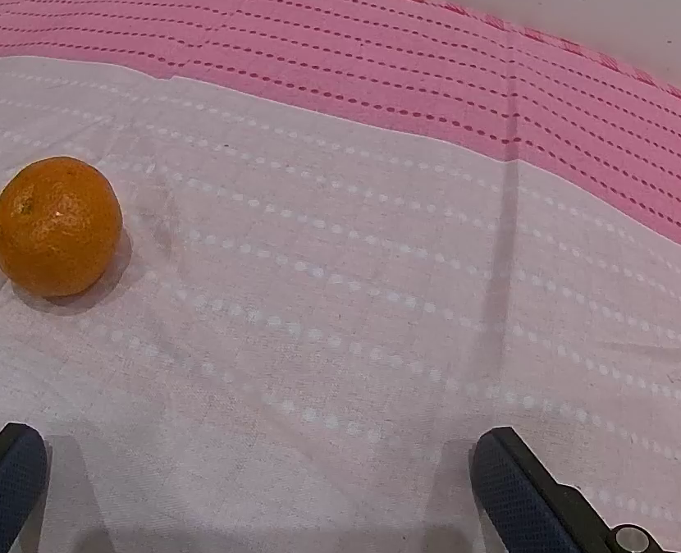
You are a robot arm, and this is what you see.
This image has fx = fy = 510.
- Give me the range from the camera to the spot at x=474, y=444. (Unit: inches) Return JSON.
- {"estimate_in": 4.6}
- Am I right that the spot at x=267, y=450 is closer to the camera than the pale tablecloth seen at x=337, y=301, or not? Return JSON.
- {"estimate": true}
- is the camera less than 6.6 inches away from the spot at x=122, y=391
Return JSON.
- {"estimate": true}
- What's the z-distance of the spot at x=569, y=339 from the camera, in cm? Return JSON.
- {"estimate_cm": 14.1}
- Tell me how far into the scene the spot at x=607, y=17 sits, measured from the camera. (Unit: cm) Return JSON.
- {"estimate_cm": 25.3}
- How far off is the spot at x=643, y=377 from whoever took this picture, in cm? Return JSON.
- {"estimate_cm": 13.6}
